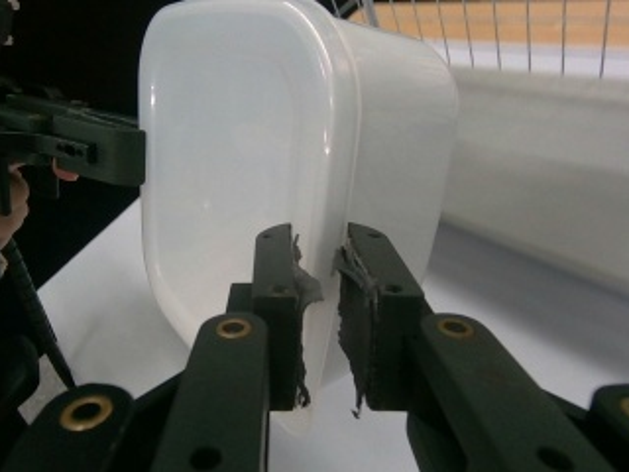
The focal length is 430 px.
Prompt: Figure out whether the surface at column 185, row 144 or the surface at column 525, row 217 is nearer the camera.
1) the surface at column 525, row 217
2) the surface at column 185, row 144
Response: 2

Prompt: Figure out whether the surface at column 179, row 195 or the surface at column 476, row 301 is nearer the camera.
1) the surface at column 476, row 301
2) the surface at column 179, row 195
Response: 2

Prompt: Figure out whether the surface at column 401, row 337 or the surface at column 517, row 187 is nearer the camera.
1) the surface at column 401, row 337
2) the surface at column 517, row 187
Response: 1

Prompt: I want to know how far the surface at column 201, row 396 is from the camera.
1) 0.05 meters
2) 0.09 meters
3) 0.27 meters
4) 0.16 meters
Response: 1

